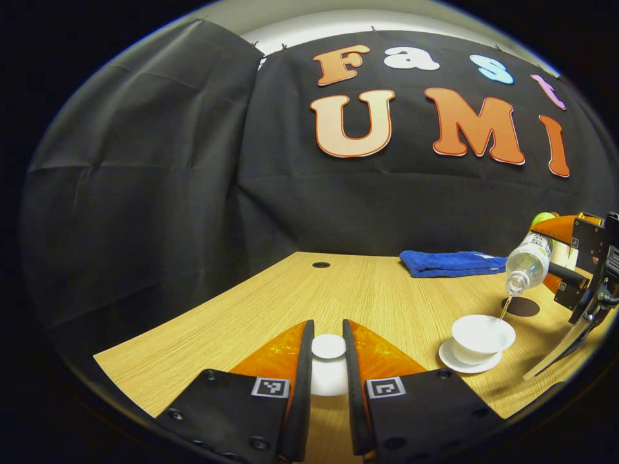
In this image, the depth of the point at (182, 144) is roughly 53.0 cm.
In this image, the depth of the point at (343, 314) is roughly 35.2 cm.
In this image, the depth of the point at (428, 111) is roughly 52.9 cm.
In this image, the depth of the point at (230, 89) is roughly 65.1 cm.
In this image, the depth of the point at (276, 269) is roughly 63.9 cm.
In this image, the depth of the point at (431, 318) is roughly 30.1 cm.
